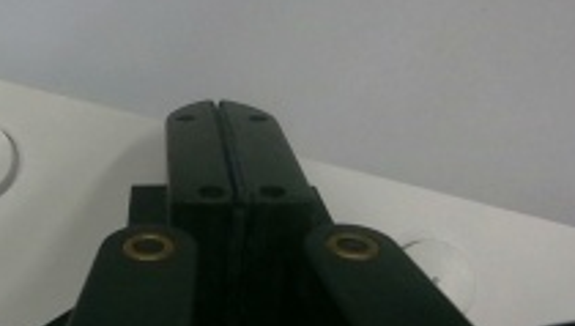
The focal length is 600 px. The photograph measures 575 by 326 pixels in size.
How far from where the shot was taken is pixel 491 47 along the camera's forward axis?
0.16 meters

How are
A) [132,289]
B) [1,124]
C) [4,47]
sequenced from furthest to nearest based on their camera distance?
[4,47]
[1,124]
[132,289]

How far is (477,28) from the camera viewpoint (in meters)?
0.17

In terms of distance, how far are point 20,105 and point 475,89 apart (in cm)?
11.0

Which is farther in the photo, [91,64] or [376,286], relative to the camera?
[91,64]

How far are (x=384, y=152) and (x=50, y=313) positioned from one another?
0.288 ft

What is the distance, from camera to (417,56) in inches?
6.29

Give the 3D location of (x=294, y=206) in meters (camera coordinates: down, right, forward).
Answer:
(0.006, 0.001, 0.083)

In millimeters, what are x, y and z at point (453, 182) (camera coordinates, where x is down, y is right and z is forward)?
(5, 38, 151)

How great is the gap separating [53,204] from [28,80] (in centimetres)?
5.3

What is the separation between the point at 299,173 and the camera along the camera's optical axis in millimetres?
91

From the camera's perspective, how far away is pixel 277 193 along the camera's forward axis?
0.284 ft

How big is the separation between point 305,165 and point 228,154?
0.057 ft

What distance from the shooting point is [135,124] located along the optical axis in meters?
0.11

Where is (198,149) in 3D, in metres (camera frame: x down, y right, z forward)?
(-0.002, -0.014, 0.095)

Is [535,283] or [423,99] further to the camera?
[423,99]

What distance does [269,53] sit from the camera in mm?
154

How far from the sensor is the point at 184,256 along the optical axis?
0.237 feet

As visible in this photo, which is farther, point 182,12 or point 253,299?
point 182,12

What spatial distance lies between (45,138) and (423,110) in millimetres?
92

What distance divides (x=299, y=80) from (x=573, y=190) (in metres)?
0.07

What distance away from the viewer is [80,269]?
100 mm

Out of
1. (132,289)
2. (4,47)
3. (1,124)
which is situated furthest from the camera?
(4,47)
